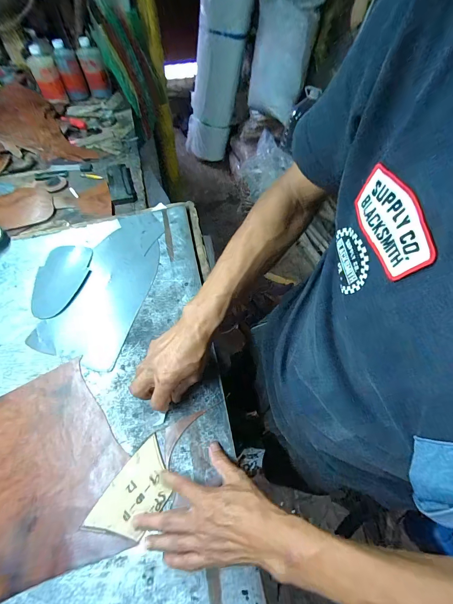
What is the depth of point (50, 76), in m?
0.89
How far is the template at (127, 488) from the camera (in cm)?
38.0
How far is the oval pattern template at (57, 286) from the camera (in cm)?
56.4
